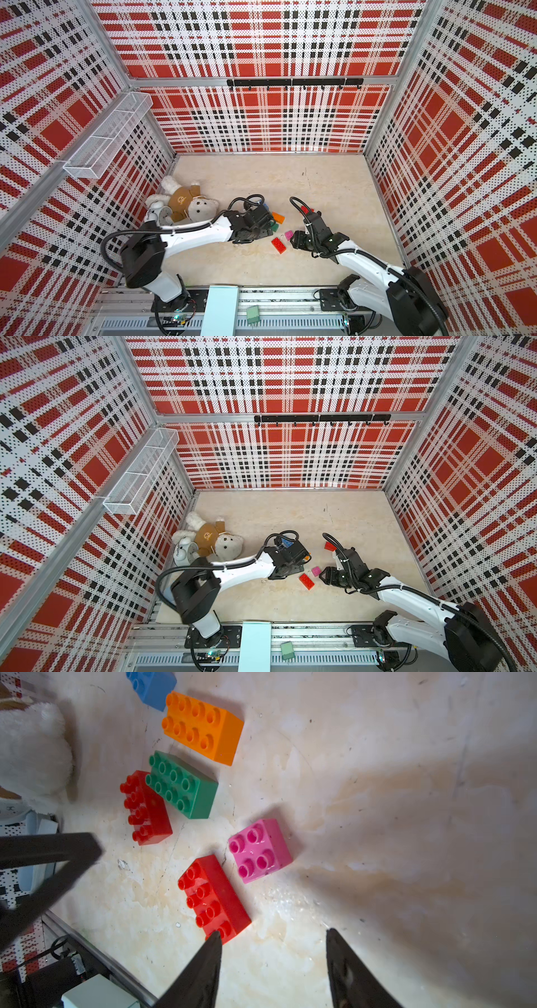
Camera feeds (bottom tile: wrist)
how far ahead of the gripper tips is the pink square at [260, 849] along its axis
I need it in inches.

~1.7 inches

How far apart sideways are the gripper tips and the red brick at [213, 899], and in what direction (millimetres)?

left 46 millimetres

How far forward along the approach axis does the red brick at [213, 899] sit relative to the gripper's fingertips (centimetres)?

~5.1 centimetres

